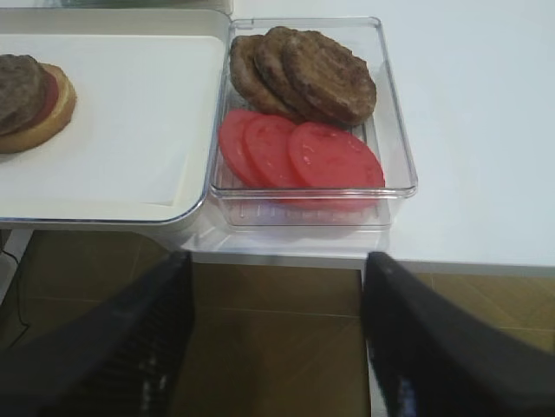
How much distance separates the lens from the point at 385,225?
11.94 inches

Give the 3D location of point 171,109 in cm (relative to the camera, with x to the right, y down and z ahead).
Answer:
(-9.7, -7.7, 37.8)

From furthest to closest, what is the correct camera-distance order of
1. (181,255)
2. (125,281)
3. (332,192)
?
(125,281)
(332,192)
(181,255)

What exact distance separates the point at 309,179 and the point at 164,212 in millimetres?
104

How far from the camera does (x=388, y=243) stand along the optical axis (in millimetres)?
299

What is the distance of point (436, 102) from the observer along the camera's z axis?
383 millimetres

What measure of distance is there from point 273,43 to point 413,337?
294 mm

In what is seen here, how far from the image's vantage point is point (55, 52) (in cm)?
42.6

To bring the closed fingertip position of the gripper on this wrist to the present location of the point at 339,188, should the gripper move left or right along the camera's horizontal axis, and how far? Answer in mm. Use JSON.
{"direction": "right", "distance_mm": 38}

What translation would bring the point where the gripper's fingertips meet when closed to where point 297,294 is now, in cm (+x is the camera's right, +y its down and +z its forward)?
(4.7, 23.4, 98.0)

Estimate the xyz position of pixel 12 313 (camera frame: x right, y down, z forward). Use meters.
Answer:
(-0.680, 0.299, 1.085)

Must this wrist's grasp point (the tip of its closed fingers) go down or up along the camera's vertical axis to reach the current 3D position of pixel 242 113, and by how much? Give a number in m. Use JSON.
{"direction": "up", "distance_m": 0.085}

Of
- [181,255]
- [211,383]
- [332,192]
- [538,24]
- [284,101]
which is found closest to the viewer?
[181,255]

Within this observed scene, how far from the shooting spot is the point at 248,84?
32.5 cm

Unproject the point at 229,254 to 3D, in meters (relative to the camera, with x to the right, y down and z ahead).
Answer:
(-0.036, 0.041, 0.297)

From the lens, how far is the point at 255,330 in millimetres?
1054

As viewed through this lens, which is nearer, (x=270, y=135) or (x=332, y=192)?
(x=332, y=192)

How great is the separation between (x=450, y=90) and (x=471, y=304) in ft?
2.786

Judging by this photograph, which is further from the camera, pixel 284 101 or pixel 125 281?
pixel 125 281

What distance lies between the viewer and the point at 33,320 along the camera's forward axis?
107.2 centimetres

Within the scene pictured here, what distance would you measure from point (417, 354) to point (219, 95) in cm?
28.7

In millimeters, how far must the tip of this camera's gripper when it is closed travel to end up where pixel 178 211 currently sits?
183

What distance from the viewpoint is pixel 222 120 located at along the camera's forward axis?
319mm

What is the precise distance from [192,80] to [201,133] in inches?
2.76

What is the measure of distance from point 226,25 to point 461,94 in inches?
9.19

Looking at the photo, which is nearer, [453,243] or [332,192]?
[332,192]

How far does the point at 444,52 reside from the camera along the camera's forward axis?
1.390ft
